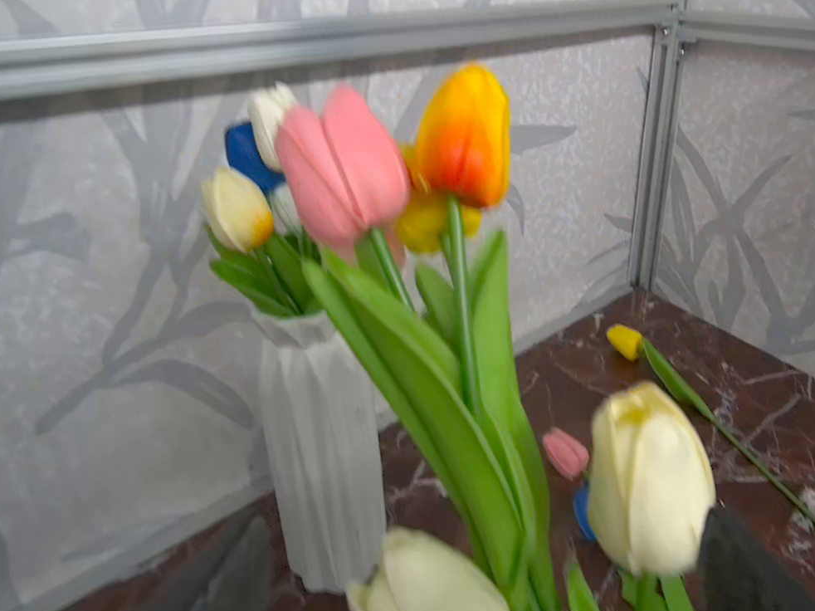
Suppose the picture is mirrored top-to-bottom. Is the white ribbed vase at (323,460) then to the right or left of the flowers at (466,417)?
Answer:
left
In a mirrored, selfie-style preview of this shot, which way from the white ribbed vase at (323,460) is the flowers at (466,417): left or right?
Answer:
left
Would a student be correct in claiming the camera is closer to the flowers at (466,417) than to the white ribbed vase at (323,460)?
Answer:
yes
